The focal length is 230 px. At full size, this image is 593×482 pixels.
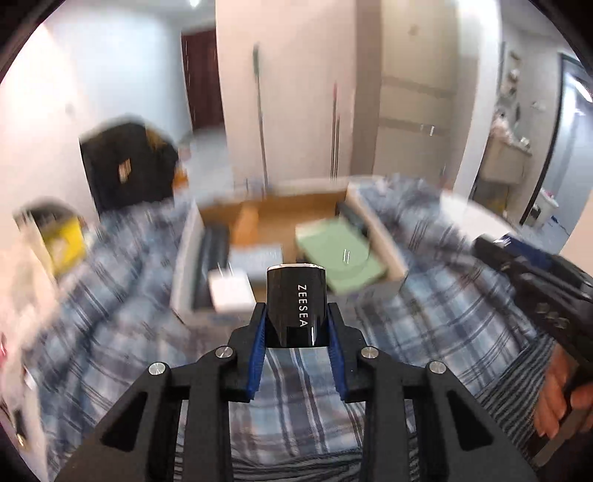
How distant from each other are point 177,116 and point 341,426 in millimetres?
4158

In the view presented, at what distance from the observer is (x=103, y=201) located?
1032 mm

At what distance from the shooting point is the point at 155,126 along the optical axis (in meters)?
2.291

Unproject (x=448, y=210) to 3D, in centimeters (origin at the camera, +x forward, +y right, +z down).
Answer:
(38.5, 31.1, -8.2)

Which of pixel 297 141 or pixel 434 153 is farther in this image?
pixel 297 141

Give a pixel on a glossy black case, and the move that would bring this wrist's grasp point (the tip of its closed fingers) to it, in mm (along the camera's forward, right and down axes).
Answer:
[297, 292], offset (-24, 1, -15)

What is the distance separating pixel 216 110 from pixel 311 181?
303.3 centimetres

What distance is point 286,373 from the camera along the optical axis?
0.188 meters

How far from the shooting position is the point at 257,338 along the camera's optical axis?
0.087m

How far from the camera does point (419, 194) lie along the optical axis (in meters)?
0.371

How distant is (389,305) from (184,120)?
4331mm

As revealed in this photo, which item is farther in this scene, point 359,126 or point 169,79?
point 169,79

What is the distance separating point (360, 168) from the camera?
4.959 ft

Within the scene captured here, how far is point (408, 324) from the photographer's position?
0.718 ft

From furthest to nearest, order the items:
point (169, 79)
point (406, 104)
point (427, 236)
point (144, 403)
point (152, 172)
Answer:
point (169, 79) > point (152, 172) > point (406, 104) > point (427, 236) > point (144, 403)

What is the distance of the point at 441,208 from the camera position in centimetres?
38.5

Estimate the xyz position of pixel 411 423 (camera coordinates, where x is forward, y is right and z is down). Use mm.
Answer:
(125, 92, 138)

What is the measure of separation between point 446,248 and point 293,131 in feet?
5.008
